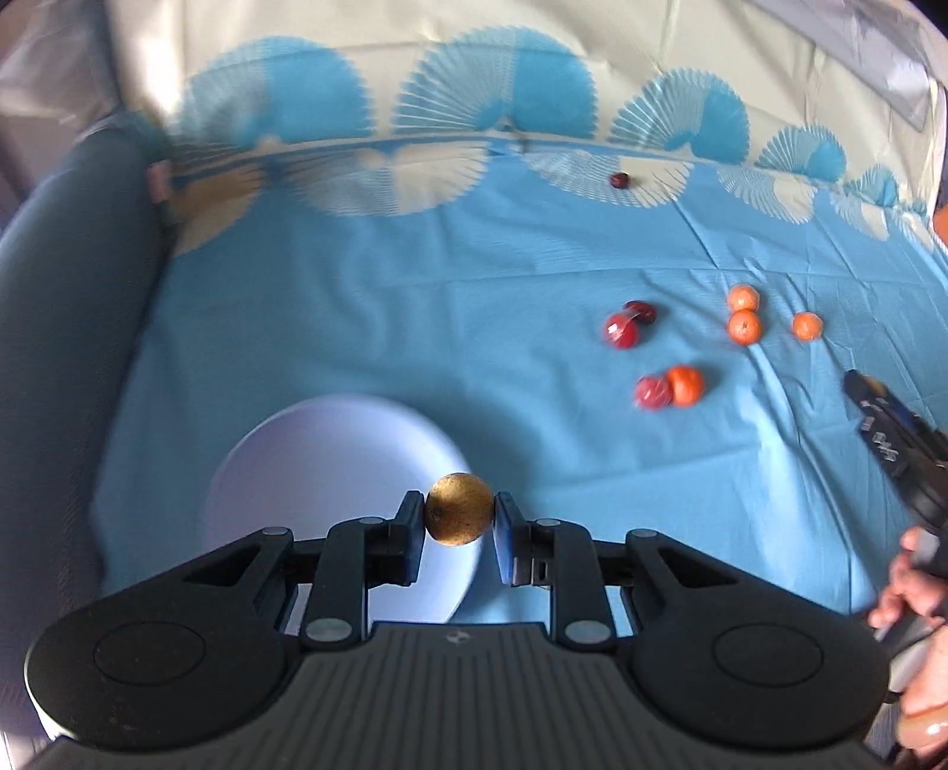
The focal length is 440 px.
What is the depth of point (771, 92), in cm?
43.9
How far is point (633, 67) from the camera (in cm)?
43.3
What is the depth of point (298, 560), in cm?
9.0
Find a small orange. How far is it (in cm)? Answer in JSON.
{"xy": [745, 327], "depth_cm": 37.4}
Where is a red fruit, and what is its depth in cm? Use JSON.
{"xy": [620, 330], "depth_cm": 36.4}
